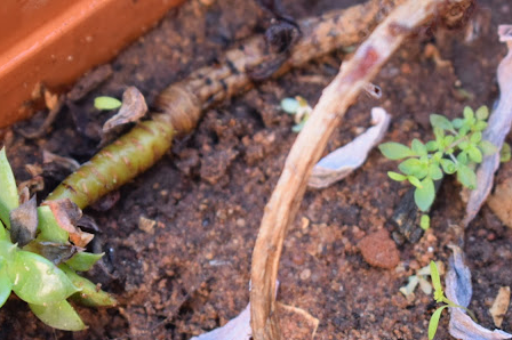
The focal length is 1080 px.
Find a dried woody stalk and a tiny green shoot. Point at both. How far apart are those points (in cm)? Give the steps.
Dried woody stalk: at (215, 91), depth ~ 31.2 cm
Tiny green shoot: at (442, 154), depth ~ 29.7 cm
Gap in the image plane ~ 6.6 cm
Depth gap = 31.2 - 29.7 = 1.5 cm
Straight-line distance = sqrt(gap in the image plane**2 + depth gap**2) = sqrt(6.6**2 + 1.5**2) = 6.8 cm
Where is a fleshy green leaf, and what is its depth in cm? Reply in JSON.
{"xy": [0, 186], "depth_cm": 27.3}
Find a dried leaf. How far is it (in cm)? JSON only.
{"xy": [500, 114], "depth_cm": 30.4}
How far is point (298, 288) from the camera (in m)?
0.290
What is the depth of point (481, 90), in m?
0.317
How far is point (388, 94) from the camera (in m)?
0.316
